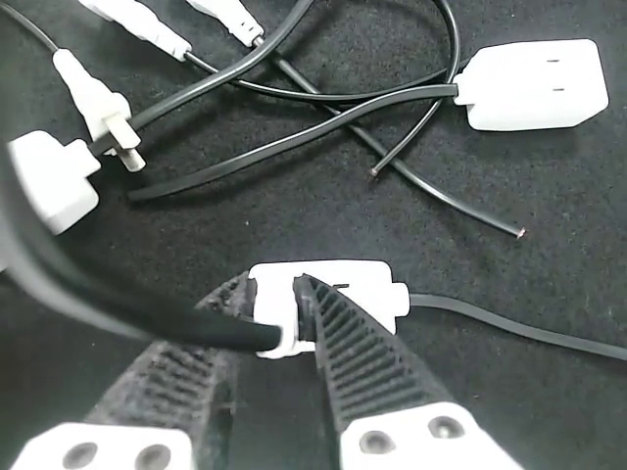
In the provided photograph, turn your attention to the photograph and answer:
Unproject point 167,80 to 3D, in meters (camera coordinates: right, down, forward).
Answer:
(-0.055, -0.057, 0.174)

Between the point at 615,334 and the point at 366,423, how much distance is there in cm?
14.8

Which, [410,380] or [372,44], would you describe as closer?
[410,380]

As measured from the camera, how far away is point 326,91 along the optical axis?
0.592 ft

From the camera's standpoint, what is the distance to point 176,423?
0.260 ft

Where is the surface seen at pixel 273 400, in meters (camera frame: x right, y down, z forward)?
(-0.012, 0.062, 0.159)

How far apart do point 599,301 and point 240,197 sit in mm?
148

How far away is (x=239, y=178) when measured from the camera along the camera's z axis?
171 millimetres

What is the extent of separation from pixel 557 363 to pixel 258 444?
117mm

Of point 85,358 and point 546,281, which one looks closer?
point 85,358

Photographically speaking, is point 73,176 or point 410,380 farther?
point 73,176

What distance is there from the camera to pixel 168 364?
0.301 ft

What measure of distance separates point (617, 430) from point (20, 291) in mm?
227

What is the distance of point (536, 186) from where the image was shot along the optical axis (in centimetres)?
18.3

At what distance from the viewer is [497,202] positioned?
0.591 ft

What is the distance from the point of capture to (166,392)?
8.6 centimetres

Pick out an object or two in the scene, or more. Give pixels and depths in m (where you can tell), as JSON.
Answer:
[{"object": "white corded block", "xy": [343, 288]}, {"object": "socket", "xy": [44, 180], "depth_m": 0.143}]

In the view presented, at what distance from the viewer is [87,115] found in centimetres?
15.3
